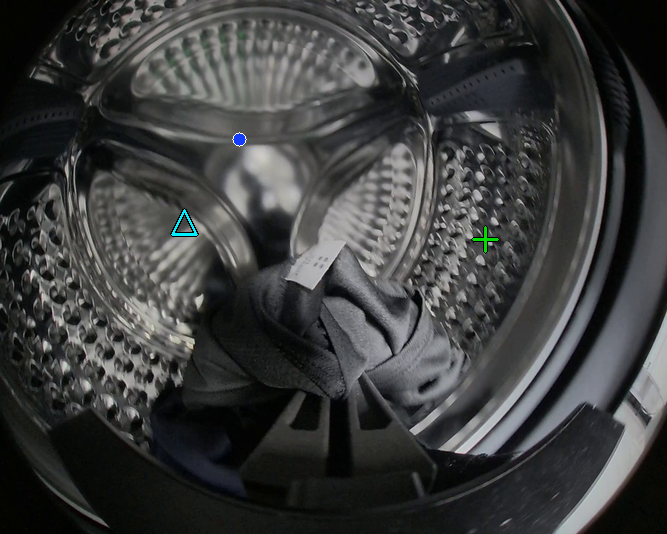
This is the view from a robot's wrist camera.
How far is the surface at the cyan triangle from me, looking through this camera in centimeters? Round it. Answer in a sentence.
Measured from the camera, the surface at the cyan triangle is 14 centimetres away.
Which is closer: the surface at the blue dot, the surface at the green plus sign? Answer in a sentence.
Of the surface at the blue dot and the surface at the green plus sign, the one in front from the camera's view is the surface at the blue dot.
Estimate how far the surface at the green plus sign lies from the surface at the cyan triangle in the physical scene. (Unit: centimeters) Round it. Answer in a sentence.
The surface at the cyan triangle and the surface at the green plus sign are 34 centimetres apart.
